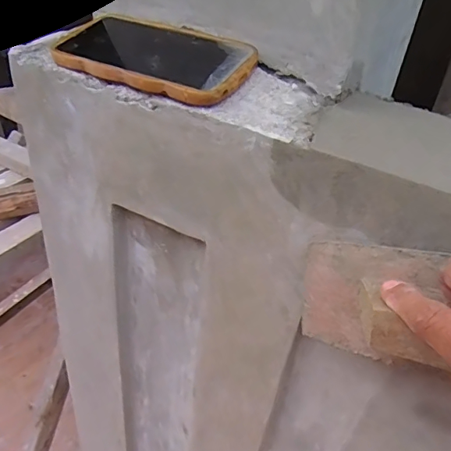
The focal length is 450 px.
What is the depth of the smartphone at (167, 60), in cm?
34.9
